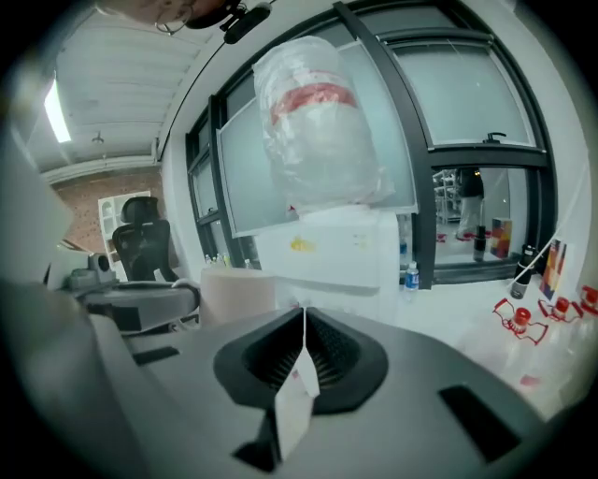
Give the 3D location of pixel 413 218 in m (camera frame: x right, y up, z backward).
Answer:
(0.652, 0.118, -0.696)

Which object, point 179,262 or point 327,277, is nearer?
point 327,277

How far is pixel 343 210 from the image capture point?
28.4 cm

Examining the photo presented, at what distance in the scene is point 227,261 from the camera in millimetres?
1484

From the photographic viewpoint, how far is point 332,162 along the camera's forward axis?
0.242 m

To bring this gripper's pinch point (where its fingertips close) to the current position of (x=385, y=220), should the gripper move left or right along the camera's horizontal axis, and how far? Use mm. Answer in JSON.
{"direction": "right", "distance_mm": 136}

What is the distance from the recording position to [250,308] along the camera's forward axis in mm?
116

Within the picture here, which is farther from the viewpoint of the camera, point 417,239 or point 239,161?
point 239,161

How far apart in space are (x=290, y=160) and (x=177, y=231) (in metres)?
2.411

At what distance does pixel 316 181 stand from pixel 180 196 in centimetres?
236.4

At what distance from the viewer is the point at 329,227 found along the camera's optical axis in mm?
212

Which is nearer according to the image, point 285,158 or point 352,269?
point 352,269

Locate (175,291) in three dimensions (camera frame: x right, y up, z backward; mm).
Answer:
(-106, -44, -91)

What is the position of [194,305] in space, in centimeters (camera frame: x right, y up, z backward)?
(-9.9, -6.2, -10.5)

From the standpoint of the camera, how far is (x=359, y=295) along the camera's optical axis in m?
0.247

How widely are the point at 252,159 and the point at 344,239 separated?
122.2 centimetres

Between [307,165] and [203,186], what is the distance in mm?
2073

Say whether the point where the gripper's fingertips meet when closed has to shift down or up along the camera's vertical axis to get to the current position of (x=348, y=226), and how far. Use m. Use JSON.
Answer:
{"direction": "up", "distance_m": 0.070}

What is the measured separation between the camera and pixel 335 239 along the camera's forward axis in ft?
0.692

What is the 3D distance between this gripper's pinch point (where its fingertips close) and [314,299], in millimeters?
229

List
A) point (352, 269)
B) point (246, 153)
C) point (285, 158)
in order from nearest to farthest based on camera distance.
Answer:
point (352, 269) → point (285, 158) → point (246, 153)

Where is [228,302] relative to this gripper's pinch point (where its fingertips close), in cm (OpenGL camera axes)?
(-5.6, -0.2, 0.0)

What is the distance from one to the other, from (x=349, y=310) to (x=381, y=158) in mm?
760

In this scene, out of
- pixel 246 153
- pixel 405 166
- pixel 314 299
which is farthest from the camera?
pixel 246 153

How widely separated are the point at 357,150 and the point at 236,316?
1.031ft

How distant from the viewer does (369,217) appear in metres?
0.225

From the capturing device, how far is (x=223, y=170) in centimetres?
132.7
